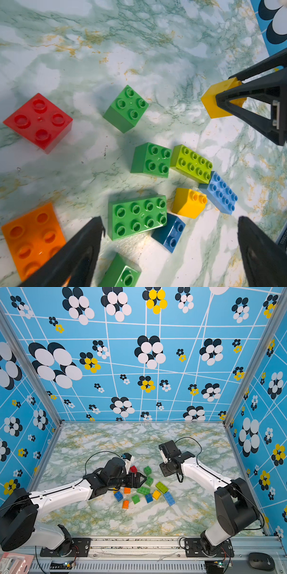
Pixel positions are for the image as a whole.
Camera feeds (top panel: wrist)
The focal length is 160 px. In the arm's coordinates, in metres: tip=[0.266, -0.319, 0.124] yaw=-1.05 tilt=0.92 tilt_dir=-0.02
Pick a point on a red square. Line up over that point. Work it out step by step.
Red square: at (38, 121)
Where the gripper would land: (119, 209)
Error right in the picture ≈ -0.075 m
Error up in the picture ≈ 0.067 m
Picture right, in the arm's axes = (cos(yaw), sin(yaw)) = (cos(-1.05), sin(-1.05)) = (0.498, -0.867)
Picture up, in the arm's axes = (-sin(yaw), cos(yaw)) = (0.867, 0.498)
Move = error right × picture right + error up × picture up = -0.075 × (0.498, -0.867) + 0.067 × (0.867, 0.498) = (0.021, 0.098) m
New position = tip + move = (0.266, -0.319) + (0.021, 0.098) = (0.287, -0.221) m
Length of the move = √(0.021² + 0.098²) = 0.100 m
Lined up already (within 0.02 m)? 0.100 ≥ 0.02, so no
